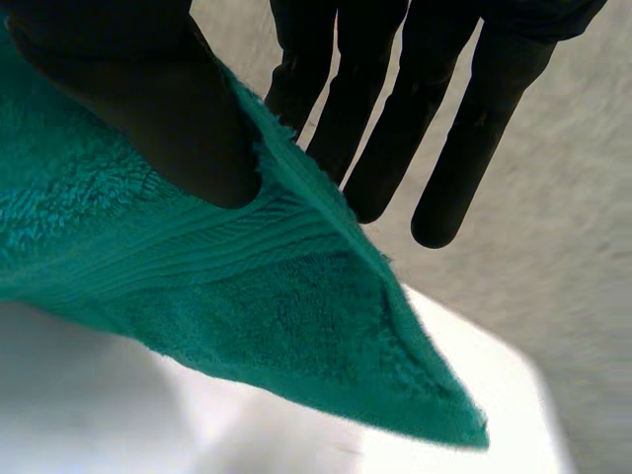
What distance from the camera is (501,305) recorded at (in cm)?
64.8

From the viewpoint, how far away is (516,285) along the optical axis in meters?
0.63

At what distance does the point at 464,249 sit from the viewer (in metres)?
0.64

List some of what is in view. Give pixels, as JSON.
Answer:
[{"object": "green towel", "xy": [248, 327]}]

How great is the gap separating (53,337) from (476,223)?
1.852ft

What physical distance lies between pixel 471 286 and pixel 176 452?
0.53 m

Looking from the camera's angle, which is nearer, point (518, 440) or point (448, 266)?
point (518, 440)

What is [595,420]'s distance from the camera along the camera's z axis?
64.9cm

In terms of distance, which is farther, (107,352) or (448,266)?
(448,266)

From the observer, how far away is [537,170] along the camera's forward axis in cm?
54.9

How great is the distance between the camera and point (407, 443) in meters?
0.37

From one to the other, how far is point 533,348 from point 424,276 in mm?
216

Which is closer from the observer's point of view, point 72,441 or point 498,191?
point 72,441

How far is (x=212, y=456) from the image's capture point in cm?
27.9

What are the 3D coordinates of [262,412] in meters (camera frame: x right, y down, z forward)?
(-0.042, 0.150, 0.326)

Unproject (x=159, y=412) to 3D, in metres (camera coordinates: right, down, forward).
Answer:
(-0.115, 0.134, 0.289)

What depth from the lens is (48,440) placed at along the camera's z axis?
24.5 centimetres

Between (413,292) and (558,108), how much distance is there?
1.148ft
